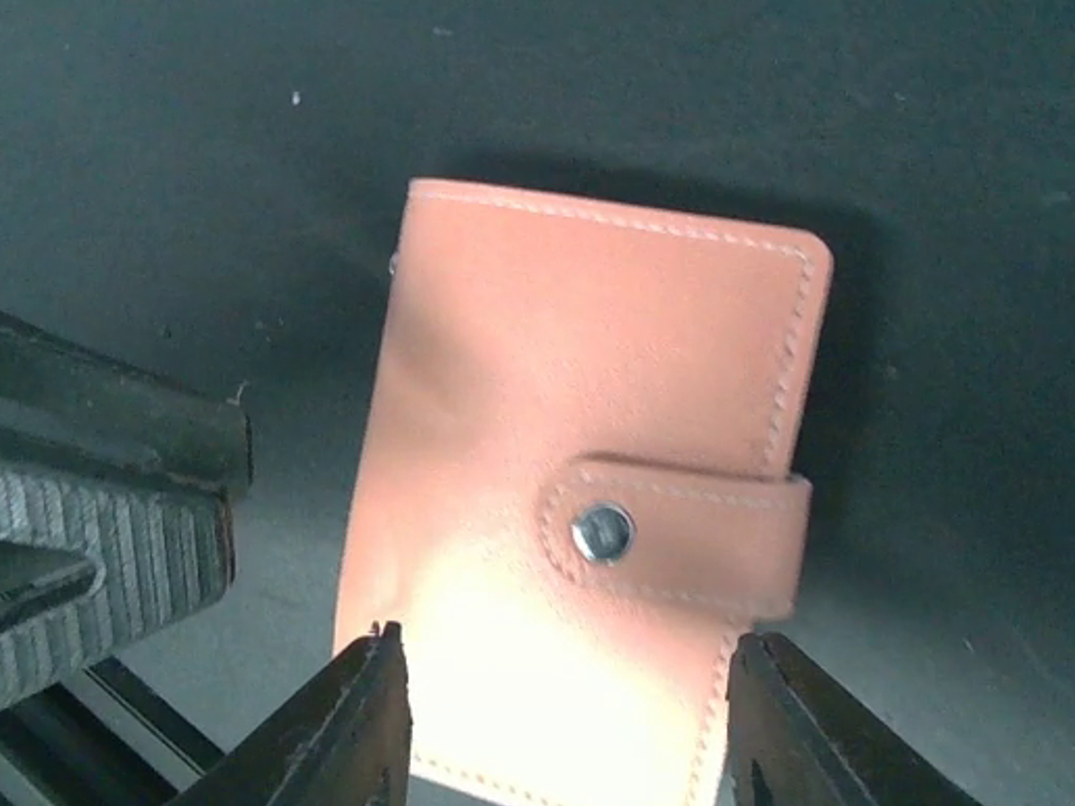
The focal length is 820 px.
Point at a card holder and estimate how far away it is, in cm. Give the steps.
Pixel: (596, 415)
Edge pixels: (356, 480), (800, 555)
Span in the image = √((800 − 356)² + (555 − 480)²) = 450 px
Real span ≈ 7.8 cm
Distance from the camera = focal length × real span / span in the image = 820 × 7.8 / 450 = 14.2 cm
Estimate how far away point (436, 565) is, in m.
0.143
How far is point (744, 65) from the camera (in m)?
0.147
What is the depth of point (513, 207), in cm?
13.9
